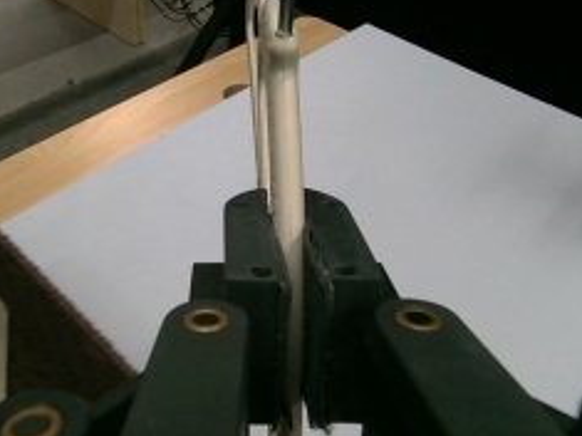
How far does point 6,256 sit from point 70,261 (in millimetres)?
142

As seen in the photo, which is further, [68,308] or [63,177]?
[63,177]

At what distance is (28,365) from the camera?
1.136 feet

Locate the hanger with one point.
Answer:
(283,154)

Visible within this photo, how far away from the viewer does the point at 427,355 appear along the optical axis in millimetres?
68

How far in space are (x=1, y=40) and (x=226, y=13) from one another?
0.78m

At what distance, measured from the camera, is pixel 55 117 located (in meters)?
1.45

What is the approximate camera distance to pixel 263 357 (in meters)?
0.08

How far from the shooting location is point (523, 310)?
460mm

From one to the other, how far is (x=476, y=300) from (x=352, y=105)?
27.7 cm

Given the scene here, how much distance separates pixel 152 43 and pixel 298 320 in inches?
73.16

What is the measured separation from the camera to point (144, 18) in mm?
1726

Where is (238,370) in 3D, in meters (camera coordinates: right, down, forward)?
(-0.006, 0.018, 0.062)

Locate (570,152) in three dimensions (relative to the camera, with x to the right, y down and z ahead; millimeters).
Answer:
(304, -73, 627)

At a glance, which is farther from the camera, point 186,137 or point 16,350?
point 186,137

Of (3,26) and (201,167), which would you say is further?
(3,26)

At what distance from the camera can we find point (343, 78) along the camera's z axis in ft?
2.21

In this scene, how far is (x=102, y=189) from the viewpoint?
0.48 meters
